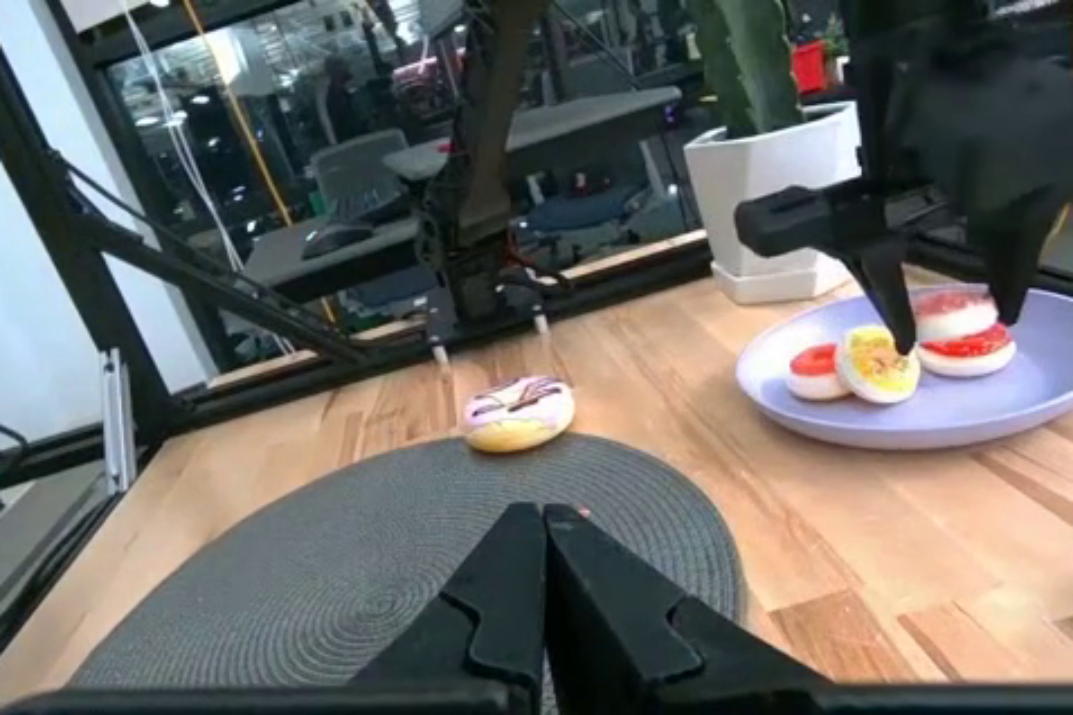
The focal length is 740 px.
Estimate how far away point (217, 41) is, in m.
3.257
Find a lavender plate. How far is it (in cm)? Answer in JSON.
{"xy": [1002, 394], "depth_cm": 40.1}
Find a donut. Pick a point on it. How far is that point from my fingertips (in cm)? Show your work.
Where the fingertips would meet: at (549, 532), depth ~ 10.9 cm
Donut: at (518, 414), depth ~ 49.5 cm
Forward = object depth - fingertip depth = 49.5 - 10.9 = 38.6 cm
Right of the fingertips ~ 1.6 cm
Down from the fingertips ~ -1.4 cm
Total distance = sqrt(forward**2 + right**2 + down**2) = sqrt(38.6**2 + 1.6**2 + (-1.4)**2) = 38.7 cm
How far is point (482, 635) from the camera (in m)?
0.066
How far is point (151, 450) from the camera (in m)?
0.759
